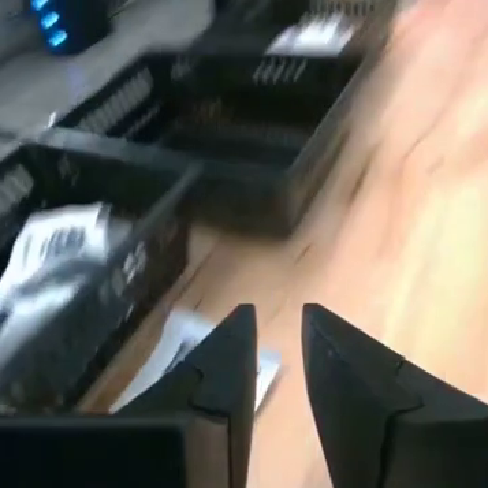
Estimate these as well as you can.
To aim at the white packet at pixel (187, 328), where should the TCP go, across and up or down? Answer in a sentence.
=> That's 0.034 meters left and 0.045 meters down.
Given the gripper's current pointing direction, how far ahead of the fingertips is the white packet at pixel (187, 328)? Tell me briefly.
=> Looks like 0.076 meters.
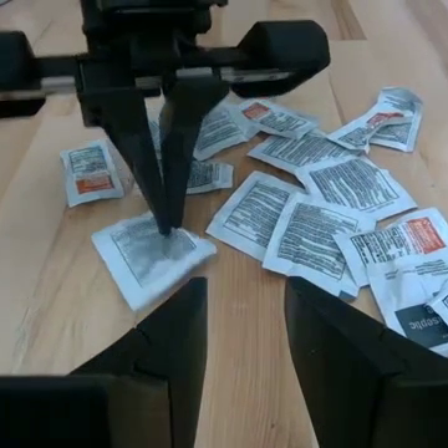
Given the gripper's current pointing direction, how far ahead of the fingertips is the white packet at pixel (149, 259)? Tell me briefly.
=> Looks like 0.096 meters.
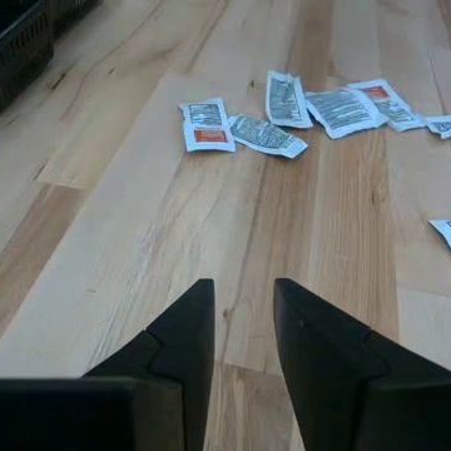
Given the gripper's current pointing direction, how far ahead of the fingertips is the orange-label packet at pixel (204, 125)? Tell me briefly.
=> Looks like 0.201 meters.
